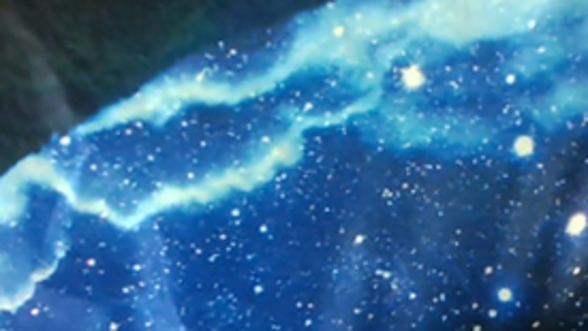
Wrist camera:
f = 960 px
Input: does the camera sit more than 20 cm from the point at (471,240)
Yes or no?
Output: Yes.
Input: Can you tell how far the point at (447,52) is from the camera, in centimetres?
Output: 34.9 cm.
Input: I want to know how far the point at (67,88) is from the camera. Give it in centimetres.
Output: 34.7 cm.
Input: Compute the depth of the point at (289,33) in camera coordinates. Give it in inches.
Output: 13.6 in.
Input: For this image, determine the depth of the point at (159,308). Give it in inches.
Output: 14.4 in.
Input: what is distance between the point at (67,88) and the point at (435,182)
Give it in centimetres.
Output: 13.6 cm.
